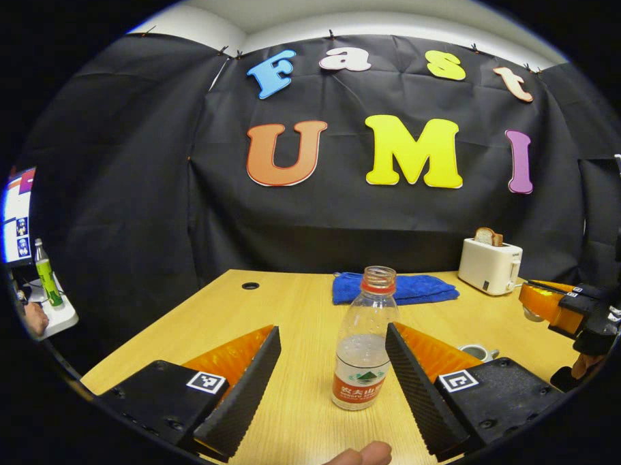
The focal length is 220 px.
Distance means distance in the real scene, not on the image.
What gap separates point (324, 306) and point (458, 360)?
1.407ft

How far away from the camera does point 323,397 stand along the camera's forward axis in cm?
20.0

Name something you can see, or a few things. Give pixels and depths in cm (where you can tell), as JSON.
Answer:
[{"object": "water bottle", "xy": [364, 348]}, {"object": "table", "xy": [283, 310], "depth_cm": 46.4}]

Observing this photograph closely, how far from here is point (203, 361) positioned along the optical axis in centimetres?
8.5

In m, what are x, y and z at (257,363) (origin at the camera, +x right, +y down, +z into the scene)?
(-0.030, 0.076, 0.091)

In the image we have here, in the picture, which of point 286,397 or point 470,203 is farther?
point 470,203

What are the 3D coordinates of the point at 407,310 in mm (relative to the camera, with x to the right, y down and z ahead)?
(216, 202, 429)

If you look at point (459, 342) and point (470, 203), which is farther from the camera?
point (470, 203)

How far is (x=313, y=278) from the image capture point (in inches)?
27.10

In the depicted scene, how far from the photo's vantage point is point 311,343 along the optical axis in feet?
1.09

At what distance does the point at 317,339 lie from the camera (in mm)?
344

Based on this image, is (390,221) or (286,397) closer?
(286,397)

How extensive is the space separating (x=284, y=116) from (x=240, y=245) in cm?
57.4

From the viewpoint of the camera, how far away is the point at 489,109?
52.5 cm

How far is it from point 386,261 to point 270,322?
1.463ft

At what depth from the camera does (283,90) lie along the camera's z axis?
2.326 feet

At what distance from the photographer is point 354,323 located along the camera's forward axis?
0.522 feet

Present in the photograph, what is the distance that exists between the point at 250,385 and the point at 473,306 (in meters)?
0.55
